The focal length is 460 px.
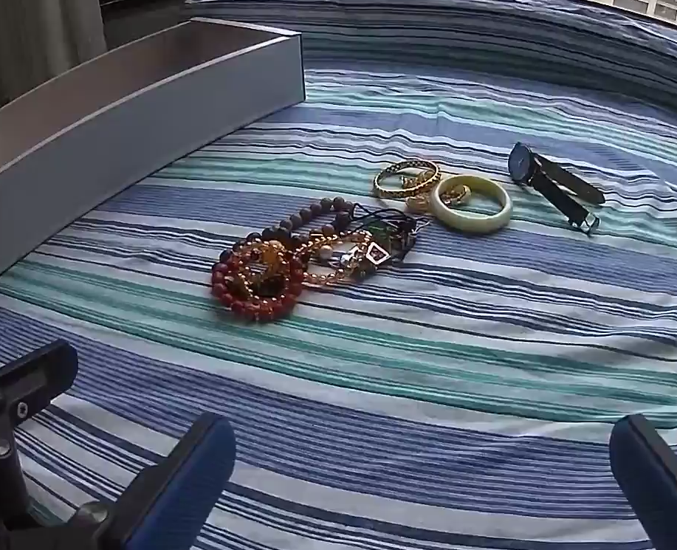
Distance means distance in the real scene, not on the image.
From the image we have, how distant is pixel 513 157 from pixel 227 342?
32.2 cm

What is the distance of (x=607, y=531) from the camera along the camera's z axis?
18.5cm

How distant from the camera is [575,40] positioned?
0.572 metres

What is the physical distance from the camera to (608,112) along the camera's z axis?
541 millimetres

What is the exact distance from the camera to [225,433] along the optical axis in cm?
10.9

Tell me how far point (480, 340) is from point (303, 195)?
221 millimetres

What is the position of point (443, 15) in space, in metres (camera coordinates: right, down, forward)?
(0.149, -0.413, 0.624)

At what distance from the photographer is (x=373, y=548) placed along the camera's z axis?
203 mm

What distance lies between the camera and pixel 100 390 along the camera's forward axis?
286mm

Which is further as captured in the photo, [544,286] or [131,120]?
[131,120]

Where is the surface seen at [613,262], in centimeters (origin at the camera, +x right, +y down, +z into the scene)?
(22.9, -1.1, 33.2)

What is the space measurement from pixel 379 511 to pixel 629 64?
718 mm

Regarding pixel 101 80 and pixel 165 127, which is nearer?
pixel 165 127

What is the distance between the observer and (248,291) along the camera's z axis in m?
0.326

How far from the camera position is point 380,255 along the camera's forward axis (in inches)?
13.80

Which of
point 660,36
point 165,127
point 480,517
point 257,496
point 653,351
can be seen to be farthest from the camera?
point 660,36

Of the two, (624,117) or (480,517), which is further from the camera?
(624,117)

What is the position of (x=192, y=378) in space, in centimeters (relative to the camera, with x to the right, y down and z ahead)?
(-10.0, 6.8, 28.9)

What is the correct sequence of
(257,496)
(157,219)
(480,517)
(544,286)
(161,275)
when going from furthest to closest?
(157,219), (161,275), (544,286), (257,496), (480,517)

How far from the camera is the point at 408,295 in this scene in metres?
0.326

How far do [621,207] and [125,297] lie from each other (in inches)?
18.34

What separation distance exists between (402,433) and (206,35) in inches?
26.89

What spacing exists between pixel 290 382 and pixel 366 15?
0.625 meters
